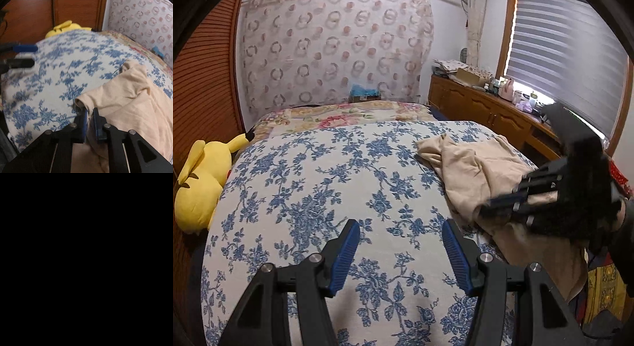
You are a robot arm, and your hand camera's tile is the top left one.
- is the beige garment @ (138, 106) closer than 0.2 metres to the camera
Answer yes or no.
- Yes
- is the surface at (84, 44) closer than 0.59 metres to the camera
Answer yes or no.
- Yes
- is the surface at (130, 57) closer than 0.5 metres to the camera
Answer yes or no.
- Yes
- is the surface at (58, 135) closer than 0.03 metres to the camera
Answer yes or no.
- No
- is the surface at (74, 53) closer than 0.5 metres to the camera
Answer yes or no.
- Yes
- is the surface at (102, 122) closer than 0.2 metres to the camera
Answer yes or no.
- Yes
